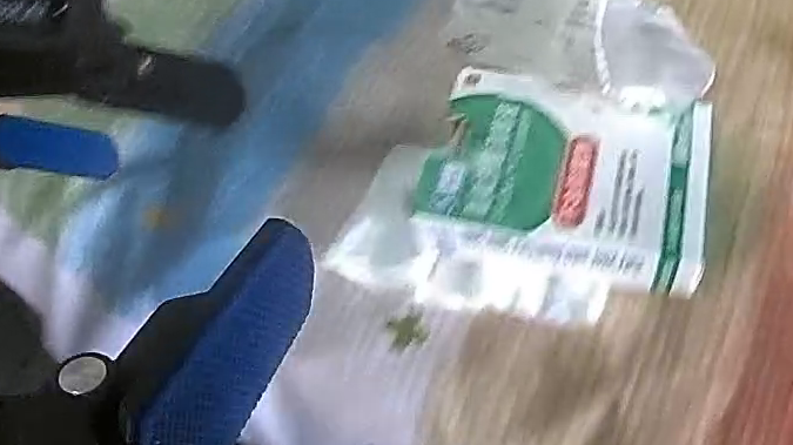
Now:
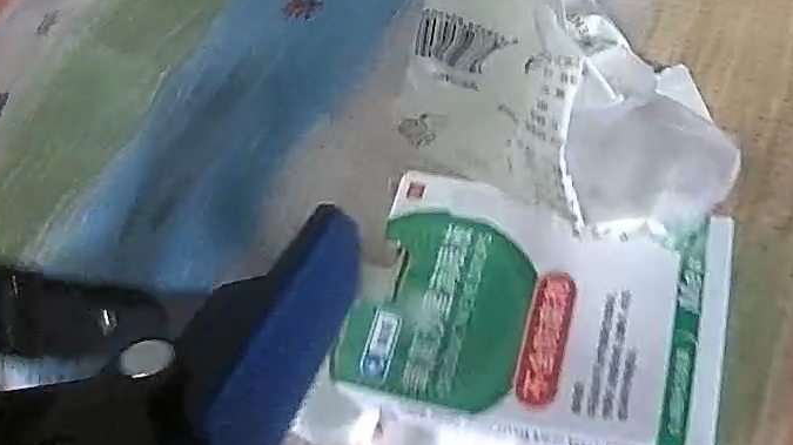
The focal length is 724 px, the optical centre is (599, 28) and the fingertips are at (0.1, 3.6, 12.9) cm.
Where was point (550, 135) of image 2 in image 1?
[589, 24]
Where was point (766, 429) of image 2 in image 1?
[738, 263]
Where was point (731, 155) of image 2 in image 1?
[709, 67]
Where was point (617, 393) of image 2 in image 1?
[630, 217]
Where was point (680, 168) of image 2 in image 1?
[674, 68]
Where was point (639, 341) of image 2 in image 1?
[645, 183]
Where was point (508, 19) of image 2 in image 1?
out of view
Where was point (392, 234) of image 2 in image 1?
[455, 109]
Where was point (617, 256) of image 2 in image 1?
[627, 126]
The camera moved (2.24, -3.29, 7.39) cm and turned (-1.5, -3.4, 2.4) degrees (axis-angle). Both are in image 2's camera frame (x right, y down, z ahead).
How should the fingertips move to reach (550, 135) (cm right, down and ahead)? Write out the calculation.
Match in image 1: (589, 24)
Lens distortion: small
With the camera's turn undone = (589, 24) rotated by (1.5, 3.4, -2.4) degrees = (631, 5)
Shift in y = 5 − 135 = -130 px
Pixels from centre = 5 − 28 = -23 px
Depth = (focal length × move down − pixels from centre × move ahead) / shift = (724 × (-3.29) − (-23) × 7.39) / (-130) = (-2381.96 − (-169.97)) / (-130) = -2211.99 / (-130) = 17.0 cm
Right of the camera = (x − centre x) × depth / focal length = (550 − 599) × 17.0 / 724 = -1.2 cm
Down from the camera = (y − centre y) × depth / focal length = (135 − 28) × 17.0 / 724 = 2.5 cm
From the fingertips = (right, down, depth) − fingertips = (-1.2, 2.5, 17.0) − (0.1, 3.6, 12.9) = (-1.3, -1.1, 4.1) cm
Between the fingers? no
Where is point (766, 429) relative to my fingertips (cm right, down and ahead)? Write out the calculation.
Match in image 1: (738, 263)
Lens distortion: too large to triangulate
Estimated depth ≈ 17.2 cm
Right of the camera ≈ 4.6 cm
Down from the camera ≈ 10.9 cm
From the fingertips = (right, down, depth) − fingertips = (4.6, 10.9, 17.2) − (0.1, 3.6, 12.9) = (4.5, 7.3, 4.3) cm
Between the fingers? no
